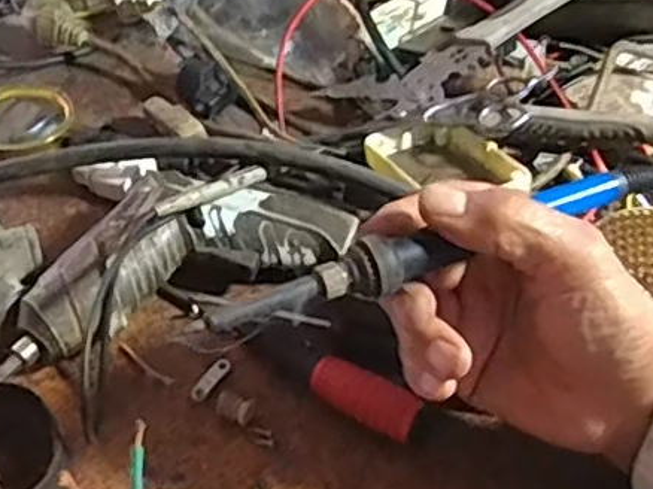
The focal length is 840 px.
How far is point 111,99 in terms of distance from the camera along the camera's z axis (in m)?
0.553

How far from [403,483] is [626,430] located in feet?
0.346

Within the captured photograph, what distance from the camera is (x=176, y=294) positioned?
0.435m

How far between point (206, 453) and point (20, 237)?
148 millimetres

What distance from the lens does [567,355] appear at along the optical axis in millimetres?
314

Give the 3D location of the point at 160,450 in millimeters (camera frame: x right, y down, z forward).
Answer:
(-76, 95, 381)

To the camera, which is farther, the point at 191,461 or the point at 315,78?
the point at 315,78

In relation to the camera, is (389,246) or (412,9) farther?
(412,9)

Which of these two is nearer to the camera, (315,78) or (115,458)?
(115,458)

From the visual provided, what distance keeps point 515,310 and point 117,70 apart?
0.341 meters

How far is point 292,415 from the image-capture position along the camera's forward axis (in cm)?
39.9

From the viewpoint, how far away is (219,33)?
1.931 ft

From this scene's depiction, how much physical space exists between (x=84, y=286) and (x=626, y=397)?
0.243m

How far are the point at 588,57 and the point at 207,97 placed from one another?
0.835 ft

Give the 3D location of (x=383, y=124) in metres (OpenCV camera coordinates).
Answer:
(0.034, -0.071, 0.493)

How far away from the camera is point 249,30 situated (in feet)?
1.906

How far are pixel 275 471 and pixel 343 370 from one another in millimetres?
56

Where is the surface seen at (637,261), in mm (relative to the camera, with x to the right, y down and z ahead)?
(160, 9, 429)

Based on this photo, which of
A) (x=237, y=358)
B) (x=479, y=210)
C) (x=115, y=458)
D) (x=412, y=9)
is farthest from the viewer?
(x=412, y=9)

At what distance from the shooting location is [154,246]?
0.416 m

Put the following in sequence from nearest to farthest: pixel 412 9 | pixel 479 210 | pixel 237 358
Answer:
pixel 479 210 → pixel 237 358 → pixel 412 9

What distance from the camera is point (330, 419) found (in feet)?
1.305

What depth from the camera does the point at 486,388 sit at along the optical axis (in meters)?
0.346
